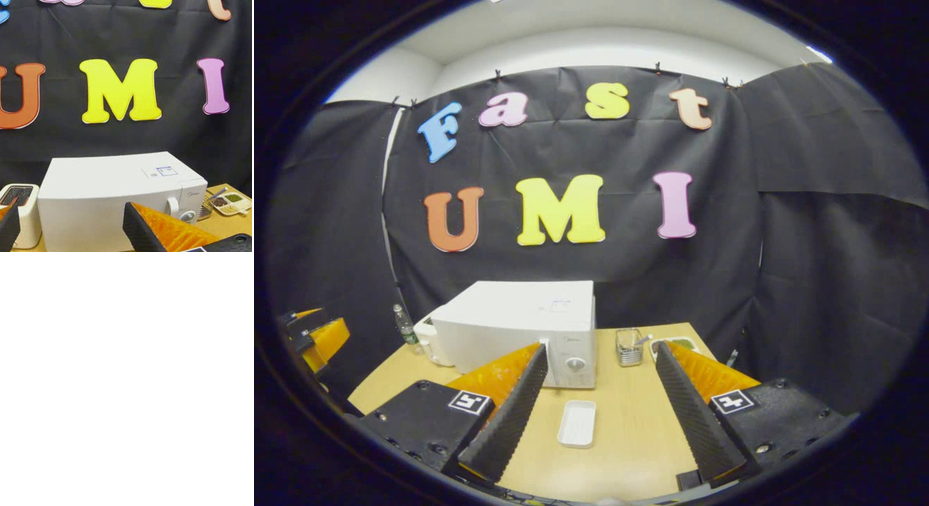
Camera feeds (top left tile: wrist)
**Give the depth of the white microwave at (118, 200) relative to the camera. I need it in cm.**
43.7 cm from the camera.

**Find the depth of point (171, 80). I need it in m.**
That's 0.946 m.

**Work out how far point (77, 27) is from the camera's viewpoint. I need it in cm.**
80.1 cm or so.

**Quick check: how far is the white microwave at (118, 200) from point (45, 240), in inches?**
Somewhere around 8.7 in.

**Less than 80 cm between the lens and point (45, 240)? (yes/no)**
Yes.

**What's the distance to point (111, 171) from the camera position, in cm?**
Estimated at 55.6 cm.

